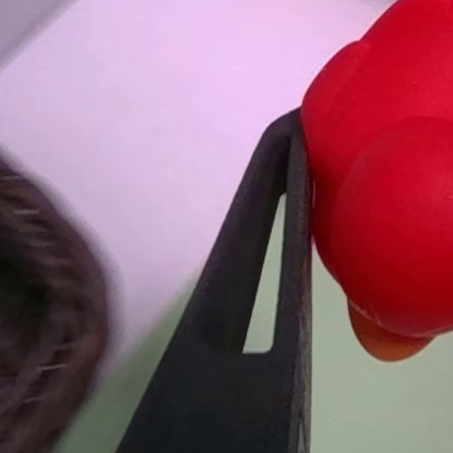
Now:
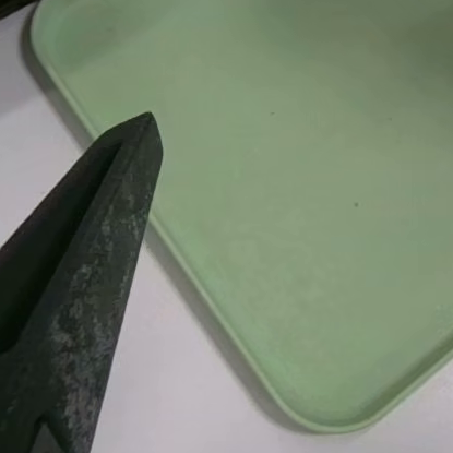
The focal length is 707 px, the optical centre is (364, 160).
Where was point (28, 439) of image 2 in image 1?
on the gripper
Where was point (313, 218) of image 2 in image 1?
out of view
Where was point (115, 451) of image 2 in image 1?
out of view
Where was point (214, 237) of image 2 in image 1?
out of view
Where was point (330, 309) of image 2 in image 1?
out of view
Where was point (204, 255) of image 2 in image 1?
out of view
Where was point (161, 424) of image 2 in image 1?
out of view
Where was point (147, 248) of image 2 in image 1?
out of view
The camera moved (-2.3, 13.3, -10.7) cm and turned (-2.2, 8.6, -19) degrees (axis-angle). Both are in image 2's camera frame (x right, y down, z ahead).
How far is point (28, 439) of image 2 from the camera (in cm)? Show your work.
Same point in image 1: it moves with the camera, so can't triangulate
Estimated depth ≈ 7.1 cm
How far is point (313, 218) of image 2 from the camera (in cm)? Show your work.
Same point in image 1: out of view, so can't triangulate
Estimated depth ≈ 35.0 cm
